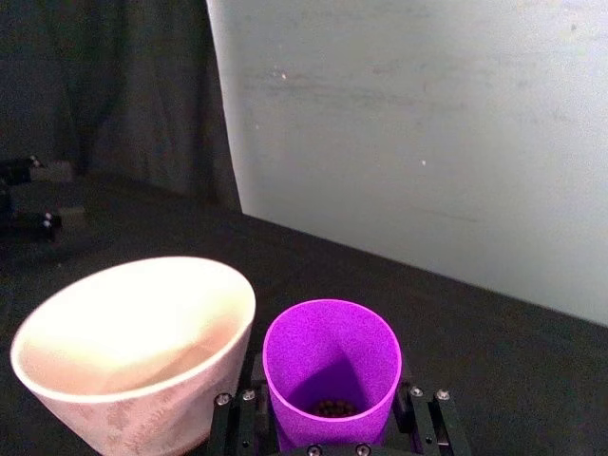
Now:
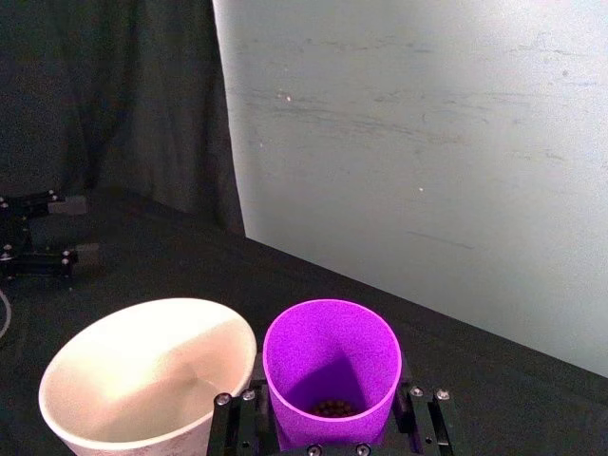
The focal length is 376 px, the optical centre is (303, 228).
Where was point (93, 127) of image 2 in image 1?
[83, 111]
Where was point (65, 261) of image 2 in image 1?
[46, 223]
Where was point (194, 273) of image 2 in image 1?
[189, 248]
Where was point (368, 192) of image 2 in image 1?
[368, 169]
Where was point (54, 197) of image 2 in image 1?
[36, 162]
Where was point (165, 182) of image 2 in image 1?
[160, 168]
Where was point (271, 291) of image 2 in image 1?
[270, 262]
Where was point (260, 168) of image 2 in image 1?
[257, 151]
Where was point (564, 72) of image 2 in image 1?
[572, 27]
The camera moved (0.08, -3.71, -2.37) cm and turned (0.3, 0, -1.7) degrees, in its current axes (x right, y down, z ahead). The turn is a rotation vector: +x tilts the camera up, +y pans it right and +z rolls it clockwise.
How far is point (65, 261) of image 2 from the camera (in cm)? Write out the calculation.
Match in image 1: (46, 223)
Lens distortion: small
With the camera's turn undone = (46, 223) rotated by (-0.3, 0, 1.7) degrees = (46, 217)
Parallax in y = 217 - 261 = -44 px
Pixels from centre = 217 - 228 = -11 px
Depth = (focal length * move down - pixels from centre * move ahead) / parallax = (376 * (-3.71) - (-11) * (-2.37)) / (-44) = (-1394.96 - 26.07) / (-44) = -1421.03 / (-44) = 32.3 cm
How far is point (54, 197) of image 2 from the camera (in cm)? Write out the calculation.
Match in image 1: (36, 162)
Lens distortion: small
With the camera's turn undone = (36, 162) rotated by (-0.3, 0, 1.7) degrees = (38, 156)
Parallax in y = 156 - 197 = -41 px
Pixels from centre = 156 - 228 = -72 px
Depth = (focal length * move down - pixels from centre * move ahead) / parallax = (376 * (-3.71) - (-72) * (-2.37)) / (-41) = (-1394.96 - 170.64) / (-41) = -1565.6 / (-41) = 38.2 cm
